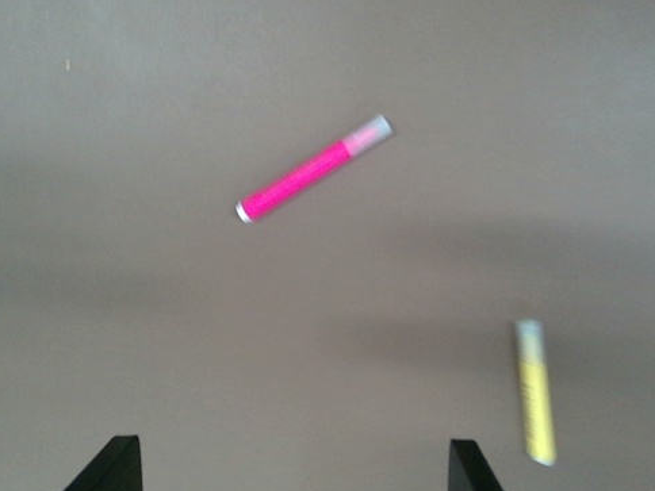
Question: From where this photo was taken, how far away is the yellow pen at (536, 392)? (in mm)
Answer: Roughly 435 mm.

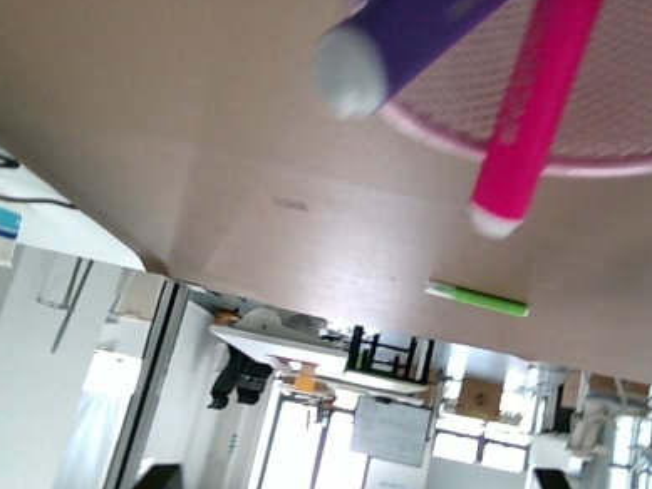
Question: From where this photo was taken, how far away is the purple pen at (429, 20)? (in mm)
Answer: Roughly 118 mm.

